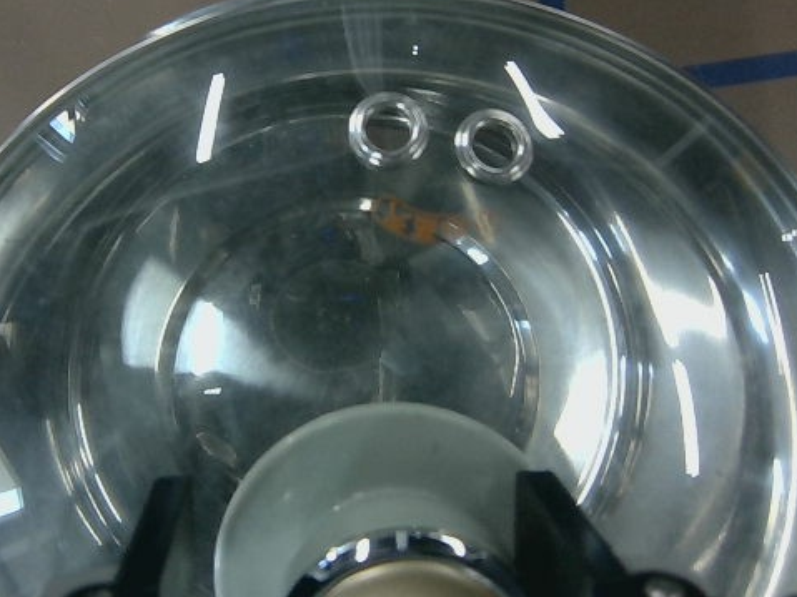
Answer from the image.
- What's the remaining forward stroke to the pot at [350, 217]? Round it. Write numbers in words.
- nine centimetres
